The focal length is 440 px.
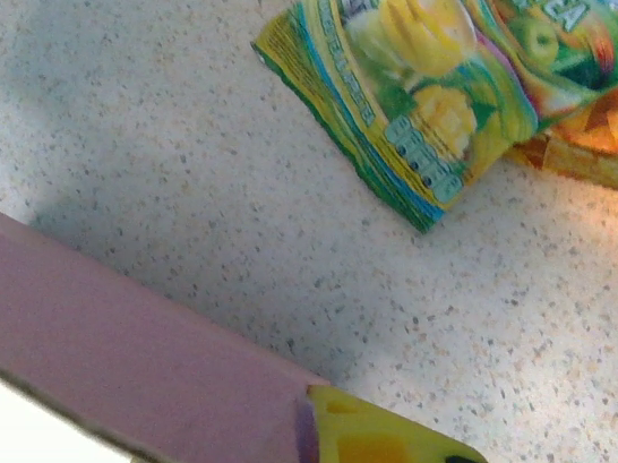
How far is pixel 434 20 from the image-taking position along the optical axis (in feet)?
0.605

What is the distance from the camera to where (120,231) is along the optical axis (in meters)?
0.236

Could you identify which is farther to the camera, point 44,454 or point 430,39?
point 44,454

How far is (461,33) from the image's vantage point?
18.0cm

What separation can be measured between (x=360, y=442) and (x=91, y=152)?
0.234 m

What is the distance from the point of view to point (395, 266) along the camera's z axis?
0.679 feet

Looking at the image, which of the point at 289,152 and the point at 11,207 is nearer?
the point at 289,152

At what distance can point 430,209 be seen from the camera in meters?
0.185

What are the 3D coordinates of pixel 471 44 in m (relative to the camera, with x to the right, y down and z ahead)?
(0.064, -0.074, 0.178)

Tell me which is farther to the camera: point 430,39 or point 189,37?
point 189,37

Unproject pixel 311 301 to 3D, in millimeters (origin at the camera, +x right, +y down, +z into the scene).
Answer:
(1, 34, 211)

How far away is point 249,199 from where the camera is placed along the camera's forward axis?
0.225 metres

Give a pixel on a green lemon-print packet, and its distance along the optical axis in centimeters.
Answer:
[421,82], 18.3 centimeters

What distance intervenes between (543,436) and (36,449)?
24.7cm

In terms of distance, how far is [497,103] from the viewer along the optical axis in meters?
0.174

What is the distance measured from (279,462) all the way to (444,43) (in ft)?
0.565

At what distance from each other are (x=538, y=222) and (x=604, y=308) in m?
0.045

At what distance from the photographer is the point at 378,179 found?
0.657ft
